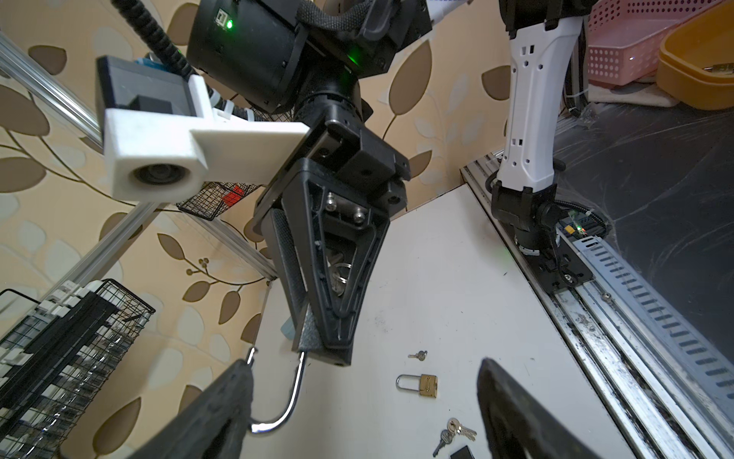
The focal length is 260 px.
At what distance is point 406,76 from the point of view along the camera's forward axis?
1.940 feet

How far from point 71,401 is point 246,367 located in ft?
1.44

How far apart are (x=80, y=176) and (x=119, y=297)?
0.37m

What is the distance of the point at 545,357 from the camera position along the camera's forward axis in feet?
1.22

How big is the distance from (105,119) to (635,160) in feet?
2.35

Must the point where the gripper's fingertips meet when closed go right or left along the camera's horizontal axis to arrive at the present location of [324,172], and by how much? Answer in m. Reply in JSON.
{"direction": "left", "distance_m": 0.022}

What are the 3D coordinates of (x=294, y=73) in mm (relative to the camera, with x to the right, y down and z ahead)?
(-50, -101, 177)

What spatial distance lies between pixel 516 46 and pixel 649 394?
42.1 cm

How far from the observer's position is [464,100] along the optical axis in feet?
2.06

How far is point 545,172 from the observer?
0.36 m

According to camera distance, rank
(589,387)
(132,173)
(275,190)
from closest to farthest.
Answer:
(132,173) < (275,190) < (589,387)

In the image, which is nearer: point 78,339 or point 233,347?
point 78,339

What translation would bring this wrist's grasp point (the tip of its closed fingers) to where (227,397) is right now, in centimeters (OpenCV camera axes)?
(-4.1, -0.4, -1.7)

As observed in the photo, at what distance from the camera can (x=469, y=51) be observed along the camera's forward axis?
22.32 inches

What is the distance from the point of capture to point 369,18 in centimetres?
17.2

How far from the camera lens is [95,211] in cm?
56.6

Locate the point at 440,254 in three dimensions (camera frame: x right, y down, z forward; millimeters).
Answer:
(170, 53, 584)

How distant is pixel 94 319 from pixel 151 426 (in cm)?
27.8

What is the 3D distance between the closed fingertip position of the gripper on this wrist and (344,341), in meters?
0.03

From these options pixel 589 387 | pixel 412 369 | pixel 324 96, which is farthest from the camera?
pixel 412 369

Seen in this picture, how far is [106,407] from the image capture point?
1.511ft

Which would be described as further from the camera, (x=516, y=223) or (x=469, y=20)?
(x=469, y=20)

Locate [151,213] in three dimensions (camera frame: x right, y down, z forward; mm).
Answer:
(-549, -39, 651)

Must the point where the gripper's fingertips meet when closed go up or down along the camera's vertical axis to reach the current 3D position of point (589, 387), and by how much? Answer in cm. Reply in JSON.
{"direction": "down", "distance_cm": 13.9}

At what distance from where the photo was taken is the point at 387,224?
164mm

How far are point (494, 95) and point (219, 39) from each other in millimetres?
648
